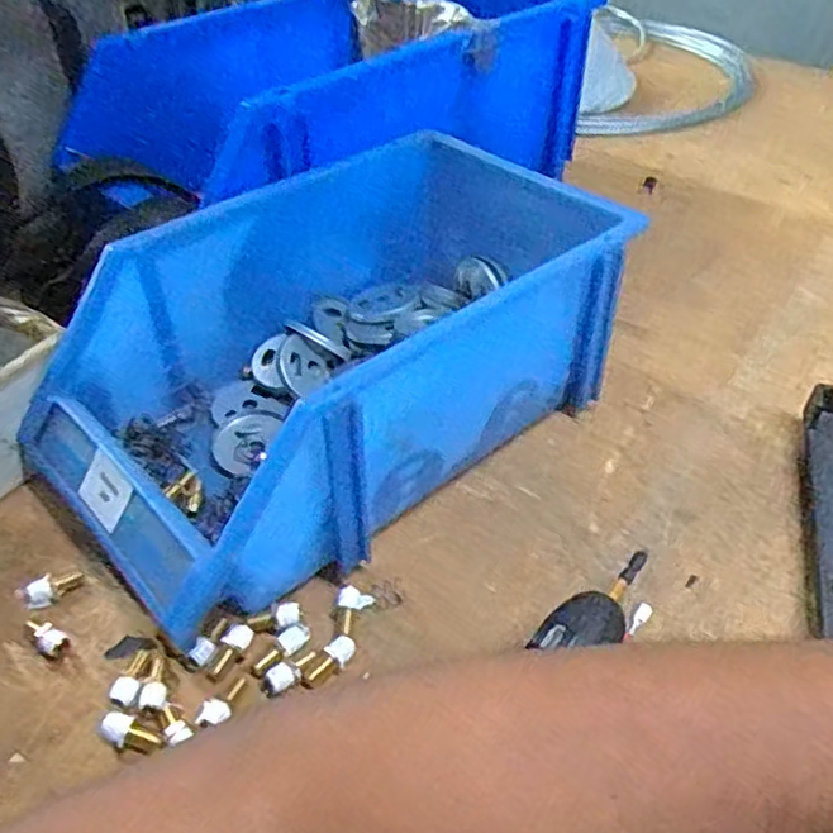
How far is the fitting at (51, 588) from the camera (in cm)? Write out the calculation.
Edges: (24, 606), (82, 572)
True span ≈ 3.5 cm
Apparent span = √((82 - 24)² + (606 - 572)²) = 67 px
Focal length ≈ 780 px
Distance = focal length × true span / apparent span = 780 × 3.5 / 67 = 40.7 cm
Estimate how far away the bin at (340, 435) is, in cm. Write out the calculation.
Edges: (123, 581), (645, 216)
True span ≈ 38.1 cm
Apparent span = √((645 - 123)² + (581 - 216)²) = 637 px
Distance = focal length × true span / apparent span = 780 × 38.1 / 637 = 46.7 cm
